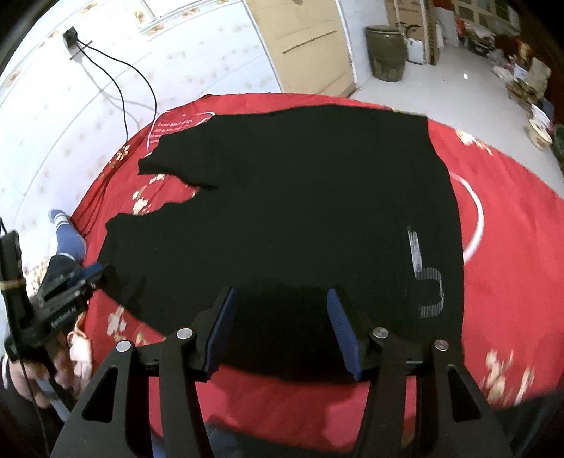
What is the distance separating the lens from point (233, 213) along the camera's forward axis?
264mm

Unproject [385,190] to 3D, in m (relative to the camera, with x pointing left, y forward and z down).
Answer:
(-0.110, 0.206, -0.049)

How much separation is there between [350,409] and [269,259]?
0.544 feet

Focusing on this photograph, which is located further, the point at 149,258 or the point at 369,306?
the point at 149,258

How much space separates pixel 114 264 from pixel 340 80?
1573mm

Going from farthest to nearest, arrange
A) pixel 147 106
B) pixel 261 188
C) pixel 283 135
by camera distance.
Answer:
pixel 147 106
pixel 283 135
pixel 261 188

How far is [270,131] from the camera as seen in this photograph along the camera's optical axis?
33.0cm

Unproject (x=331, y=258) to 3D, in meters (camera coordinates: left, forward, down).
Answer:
(-0.047, 0.196, 0.020)

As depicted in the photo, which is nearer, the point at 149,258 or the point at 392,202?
the point at 392,202

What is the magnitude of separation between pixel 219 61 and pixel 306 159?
67.1cm

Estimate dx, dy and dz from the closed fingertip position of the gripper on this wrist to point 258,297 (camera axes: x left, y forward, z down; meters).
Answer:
(0.022, 0.075, 0.022)

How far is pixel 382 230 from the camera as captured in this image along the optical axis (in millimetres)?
188

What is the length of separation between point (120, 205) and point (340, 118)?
498 millimetres

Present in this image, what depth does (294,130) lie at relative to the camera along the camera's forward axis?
0.313 m

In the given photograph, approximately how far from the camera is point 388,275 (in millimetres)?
168

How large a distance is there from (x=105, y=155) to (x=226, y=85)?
0.499 m

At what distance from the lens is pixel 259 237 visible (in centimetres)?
23.5

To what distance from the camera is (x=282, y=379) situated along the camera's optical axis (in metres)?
0.166

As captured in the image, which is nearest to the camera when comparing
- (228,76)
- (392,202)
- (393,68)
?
(392,202)

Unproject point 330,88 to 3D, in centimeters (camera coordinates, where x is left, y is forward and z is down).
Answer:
(-31.7, 112.3, -94.8)

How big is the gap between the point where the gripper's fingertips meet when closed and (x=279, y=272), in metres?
0.079

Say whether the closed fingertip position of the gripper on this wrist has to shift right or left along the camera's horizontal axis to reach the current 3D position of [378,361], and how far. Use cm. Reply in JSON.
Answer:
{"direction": "right", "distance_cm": 3.3}

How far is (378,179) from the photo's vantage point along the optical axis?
215 mm

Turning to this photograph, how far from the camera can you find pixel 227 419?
0.157 m

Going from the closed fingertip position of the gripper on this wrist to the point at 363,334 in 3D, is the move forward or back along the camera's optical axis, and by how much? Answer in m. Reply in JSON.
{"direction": "back", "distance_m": 0.055}

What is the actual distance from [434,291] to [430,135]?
0.243 m

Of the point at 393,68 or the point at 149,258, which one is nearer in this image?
the point at 149,258
